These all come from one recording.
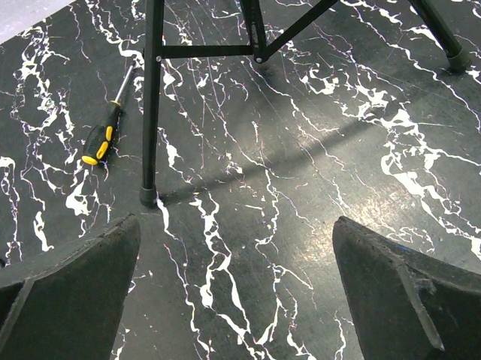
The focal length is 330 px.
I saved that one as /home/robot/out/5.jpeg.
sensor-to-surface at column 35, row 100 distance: 46 cm
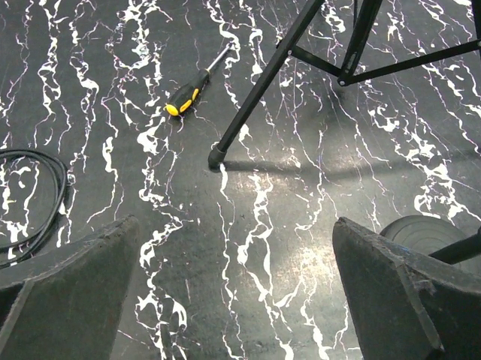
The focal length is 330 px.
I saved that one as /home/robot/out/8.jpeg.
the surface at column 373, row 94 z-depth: 45 cm
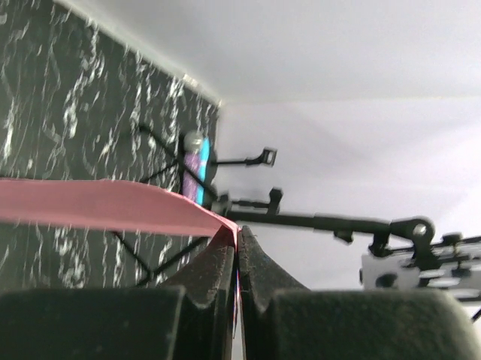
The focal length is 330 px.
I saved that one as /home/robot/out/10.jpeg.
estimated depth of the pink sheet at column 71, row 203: 17 cm
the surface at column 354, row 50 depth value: 67 cm
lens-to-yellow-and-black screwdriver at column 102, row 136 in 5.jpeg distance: 38 cm
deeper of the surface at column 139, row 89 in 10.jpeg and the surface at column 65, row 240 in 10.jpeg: the surface at column 139, row 89 in 10.jpeg
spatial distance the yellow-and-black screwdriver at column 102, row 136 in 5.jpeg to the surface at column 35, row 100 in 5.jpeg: 16 cm
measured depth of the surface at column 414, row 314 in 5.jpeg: 8 cm
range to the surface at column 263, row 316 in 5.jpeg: 29 cm
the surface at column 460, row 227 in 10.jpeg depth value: 83 cm
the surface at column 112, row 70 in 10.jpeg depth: 61 cm
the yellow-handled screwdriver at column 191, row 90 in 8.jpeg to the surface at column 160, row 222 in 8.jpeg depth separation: 6 cm
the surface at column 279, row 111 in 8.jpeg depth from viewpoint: 44 cm
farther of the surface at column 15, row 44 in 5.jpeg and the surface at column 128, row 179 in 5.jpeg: the surface at column 15, row 44 in 5.jpeg
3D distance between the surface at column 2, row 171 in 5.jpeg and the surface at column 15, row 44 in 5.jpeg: 23 cm
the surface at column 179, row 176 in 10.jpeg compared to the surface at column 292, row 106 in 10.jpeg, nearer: the surface at column 179, row 176 in 10.jpeg
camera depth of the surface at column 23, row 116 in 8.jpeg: 45 cm
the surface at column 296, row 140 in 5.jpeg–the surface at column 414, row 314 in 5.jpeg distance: 28 cm
